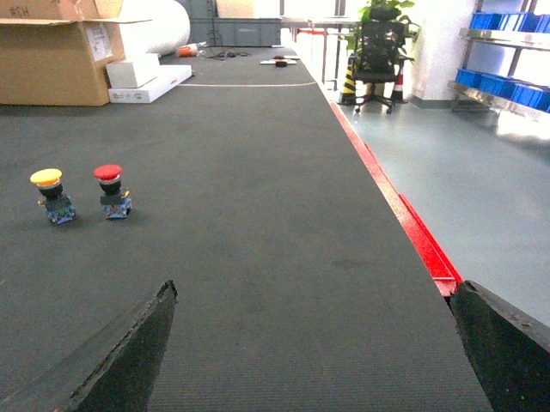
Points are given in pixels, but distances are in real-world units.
The spot at (168, 103) and the spot at (188, 251) are 34 in apart.
The spot at (15, 371) is at a depth of 12 in.
Out of the spot at (510, 306) and the spot at (168, 103), the one further from the camera is the spot at (168, 103).
The 3D distance between the spot at (510, 306) and the spot at (183, 251) comes to 17 in.
